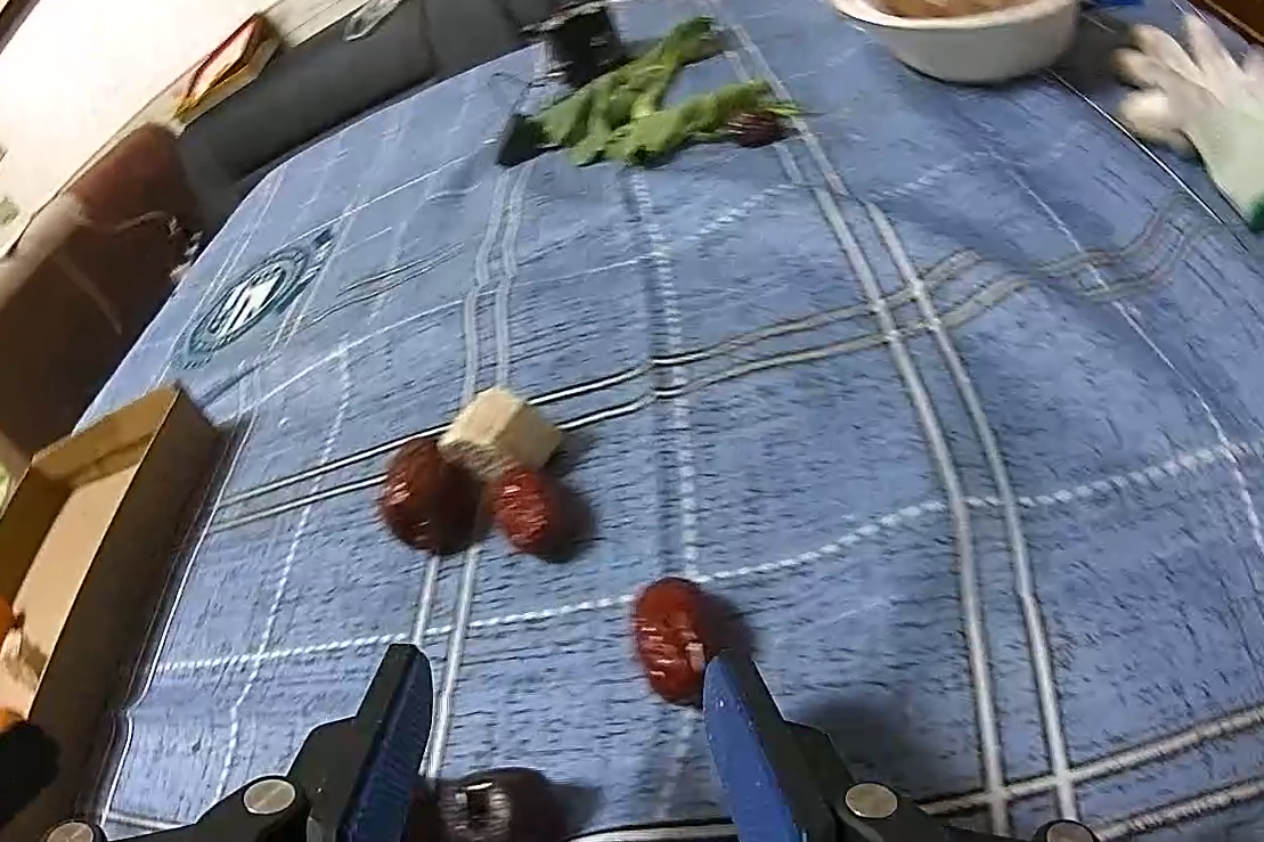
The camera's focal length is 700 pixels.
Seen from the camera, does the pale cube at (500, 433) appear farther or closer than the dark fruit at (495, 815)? farther
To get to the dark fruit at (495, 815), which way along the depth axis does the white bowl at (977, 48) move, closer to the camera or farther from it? closer
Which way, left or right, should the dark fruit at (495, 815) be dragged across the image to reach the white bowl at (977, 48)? right
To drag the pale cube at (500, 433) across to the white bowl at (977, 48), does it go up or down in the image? up
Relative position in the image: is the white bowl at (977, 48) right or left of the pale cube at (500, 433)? right
